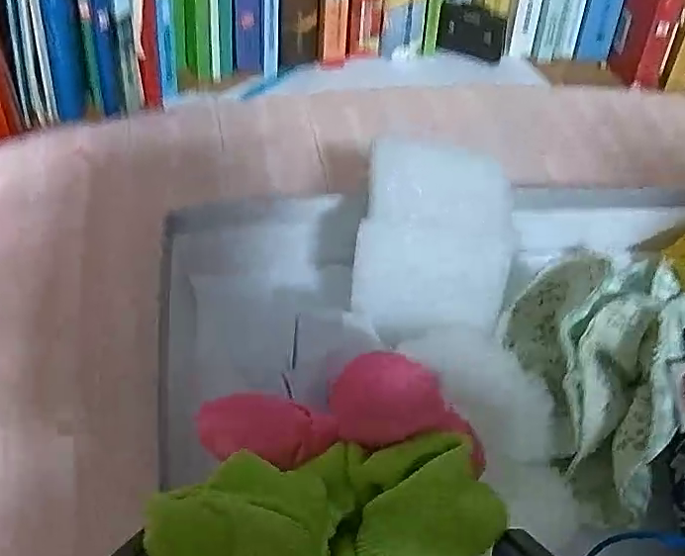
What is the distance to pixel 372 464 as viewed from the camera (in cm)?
15.2

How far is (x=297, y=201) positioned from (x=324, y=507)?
0.481 ft

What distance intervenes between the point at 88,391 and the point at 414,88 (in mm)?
232

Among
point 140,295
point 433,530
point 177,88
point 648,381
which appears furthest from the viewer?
point 177,88

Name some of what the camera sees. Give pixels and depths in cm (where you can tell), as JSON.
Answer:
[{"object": "pink scrunchie", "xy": [334, 414]}, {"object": "grey tray", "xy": [170, 334], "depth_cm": 23.2}]

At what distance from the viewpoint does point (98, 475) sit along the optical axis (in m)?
0.223

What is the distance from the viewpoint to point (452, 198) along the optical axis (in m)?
0.229

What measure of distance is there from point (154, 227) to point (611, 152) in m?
0.226

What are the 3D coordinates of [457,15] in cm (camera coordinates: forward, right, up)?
(40.3, 6.5, 15.2)

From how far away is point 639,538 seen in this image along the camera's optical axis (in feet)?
0.641

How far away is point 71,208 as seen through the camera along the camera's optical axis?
303 millimetres

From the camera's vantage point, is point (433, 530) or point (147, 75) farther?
point (147, 75)

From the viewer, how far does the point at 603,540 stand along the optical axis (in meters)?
0.197

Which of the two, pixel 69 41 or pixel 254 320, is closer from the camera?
pixel 254 320

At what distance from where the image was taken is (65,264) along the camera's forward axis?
0.281 metres

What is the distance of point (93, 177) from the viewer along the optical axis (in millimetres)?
315

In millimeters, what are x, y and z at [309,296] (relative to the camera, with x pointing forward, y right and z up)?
(271, -12, -7)

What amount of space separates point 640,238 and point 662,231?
1.1cm
